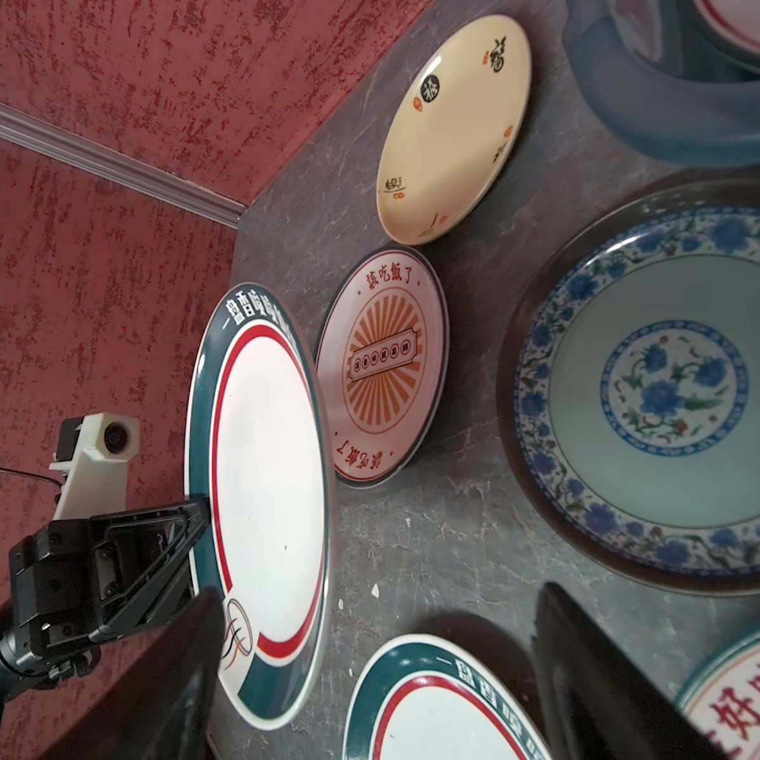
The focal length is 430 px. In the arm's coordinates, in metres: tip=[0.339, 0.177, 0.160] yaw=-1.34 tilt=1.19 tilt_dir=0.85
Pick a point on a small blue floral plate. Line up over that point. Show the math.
Small blue floral plate: pixel (733, 386)
Where the gripper would land: (642, 585)
Gap right in the image ≈ 0.042 m
Gap up in the image ≈ 0.066 m
Image right, in the arm's axes = (cos(yaw), sin(yaw)) = (cos(-1.34), sin(-1.34)) = (0.229, -0.973)
Image up, in the arm's axes = (-sin(yaw), cos(yaw)) = (0.973, 0.229)
Move = gap right * image right + gap up * image up = 0.042 * (0.229, -0.973) + 0.066 * (0.973, 0.229) = (0.074, -0.026) m
Target = tip + move = (0.339, 0.177) + (0.074, -0.026) = (0.413, 0.151) m
Length of the move = sqrt(0.074^2 + (-0.026)^2) = 0.078 m
Lined up already (within 0.02 m)? 0.078 >= 0.02, so no
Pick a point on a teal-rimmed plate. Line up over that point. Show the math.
Teal-rimmed plate: pixel (256, 420)
Where the gripper would land: (642, 585)
Gap right in the image ≈ -0.122 m
Gap up in the image ≈ 0.072 m
Image right, in the arm's axes = (cos(yaw), sin(yaw)) = (cos(-1.34), sin(-1.34)) = (0.229, -0.973)
Image up, in the arm's axes = (-sin(yaw), cos(yaw)) = (0.973, 0.229)
Move = gap right * image right + gap up * image up = -0.122 * (0.229, -0.973) + 0.072 * (0.973, 0.229) = (0.042, 0.135) m
Target = tip + move = (0.339, 0.177) + (0.042, 0.135) = (0.381, 0.312) m
Length of the move = sqrt(0.042^2 + 0.135^2) = 0.141 m
Lined up already (within 0.02 m)? 0.141 >= 0.02, so no
